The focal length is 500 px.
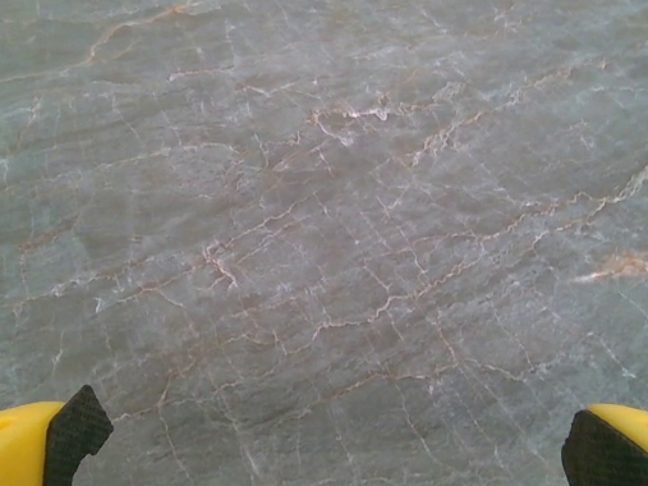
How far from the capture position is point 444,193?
8.37 inches

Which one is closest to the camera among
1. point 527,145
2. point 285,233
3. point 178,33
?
point 285,233

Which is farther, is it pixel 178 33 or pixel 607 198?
pixel 178 33

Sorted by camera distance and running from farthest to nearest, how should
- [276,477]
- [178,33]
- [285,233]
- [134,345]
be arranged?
[178,33], [285,233], [134,345], [276,477]

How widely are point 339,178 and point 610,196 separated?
0.115m

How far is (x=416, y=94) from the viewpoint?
0.252 meters

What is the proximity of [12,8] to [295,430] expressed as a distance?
0.308 meters

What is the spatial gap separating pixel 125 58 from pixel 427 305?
0.689ft

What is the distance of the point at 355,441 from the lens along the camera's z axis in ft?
0.503

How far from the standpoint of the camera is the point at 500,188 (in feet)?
0.704

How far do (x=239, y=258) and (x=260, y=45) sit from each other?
143mm

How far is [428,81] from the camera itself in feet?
0.846

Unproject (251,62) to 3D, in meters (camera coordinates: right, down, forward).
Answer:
(-0.039, -0.097, 0.268)

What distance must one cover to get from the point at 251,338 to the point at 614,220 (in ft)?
0.501

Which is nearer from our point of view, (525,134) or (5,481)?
(5,481)

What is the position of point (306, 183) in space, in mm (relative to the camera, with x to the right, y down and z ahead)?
(-8, -25, 216)

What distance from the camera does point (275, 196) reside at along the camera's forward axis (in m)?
0.212

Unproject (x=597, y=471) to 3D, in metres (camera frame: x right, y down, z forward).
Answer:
(0.047, 0.039, 0.087)

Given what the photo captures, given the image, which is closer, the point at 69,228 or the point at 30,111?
the point at 69,228

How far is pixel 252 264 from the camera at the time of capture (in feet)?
0.630

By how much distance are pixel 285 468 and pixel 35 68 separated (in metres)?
0.244

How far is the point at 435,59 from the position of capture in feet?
0.884

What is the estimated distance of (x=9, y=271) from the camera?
0.190 metres
